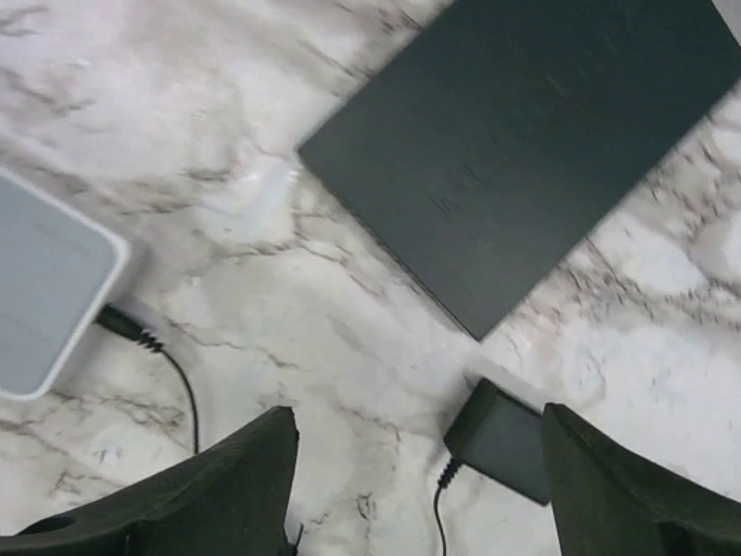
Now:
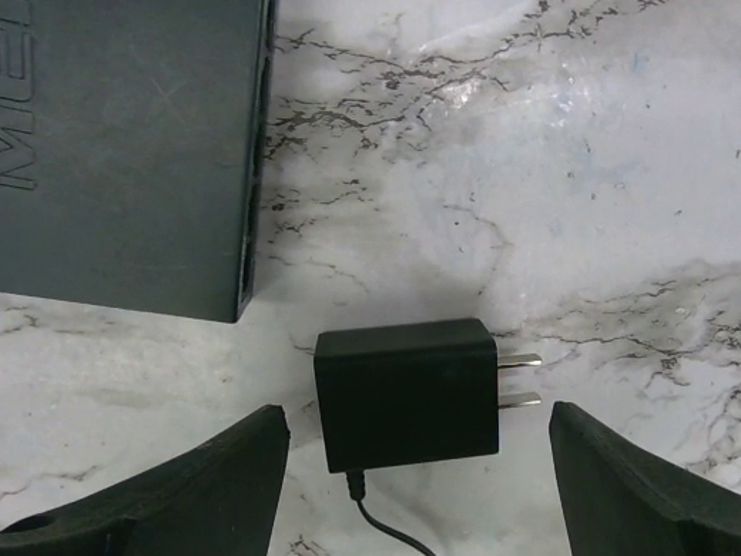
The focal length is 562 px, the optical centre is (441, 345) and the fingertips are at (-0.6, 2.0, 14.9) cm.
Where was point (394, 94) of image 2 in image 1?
[604, 286]
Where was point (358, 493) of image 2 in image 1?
[445, 480]
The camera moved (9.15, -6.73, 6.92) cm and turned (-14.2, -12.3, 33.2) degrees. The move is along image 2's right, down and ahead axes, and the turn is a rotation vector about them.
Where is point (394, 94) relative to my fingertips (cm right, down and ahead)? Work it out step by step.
In image 1: (604, 286)
Lens distortion: small
With the camera's turn undone = (604, 286) rotated by (14.2, 12.3, -33.2) degrees = (644, 0)
Parallax in x = 644 - 394 = 250 px
Pixels from centre = 644 - 441 = 203 px
Depth = (focal length * move right - pixels from centre * move ahead) / parallax = (562 * 9.15 - 203 * 6.92) / 250 = (5142.3 - 1404.76) / 250 = 3737.54 / 250 = 15.0 cm
Right of the camera = (x - centre x) * depth / focal length = (394 - 441) * 15.0 / 562 = -1.3 cm
Down from the camera = (y - centre y) * depth / focal length = (94 - 345) * 15.0 / 562 = -6.7 cm
From the fingertips = (right, down, depth) - fingertips = (-1.3, -6.7, 15.0) - (-0.6, 2.0, 14.9) = (-0.7, -8.7, 0.1) cm
If I closed now, would that point be between the fingertips? no
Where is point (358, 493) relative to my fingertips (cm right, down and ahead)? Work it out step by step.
In image 1: (445, 480)
Lens distortion: small
With the camera's turn undone = (445, 480) rotated by (14.2, 12.3, -33.2) degrees = (595, 288)
Parallax in x = 595 - 358 = 237 px
Pixels from centre = 595 - 441 = 154 px
Depth = (focal length * move right - pixels from centre * move ahead) / parallax = (562 * 9.15 - 154 * 6.92) / 237 = (5142.3 - 1065.68) / 237 = 4076.62 / 237 = 17.2 cm
Right of the camera = (x - centre x) * depth / focal length = (358 - 441) * 17.2 / 562 = -2.5 cm
Down from the camera = (y - centre y) * depth / focal length = (493 - 345) * 17.2 / 562 = 4.5 cm
From the fingertips = (right, down, depth) - fingertips = (-2.5, 4.5, 17.2) - (-0.6, 2.0, 14.9) = (-1.9, 2.5, 2.3) cm
If I closed now, would that point be between the fingertips? no
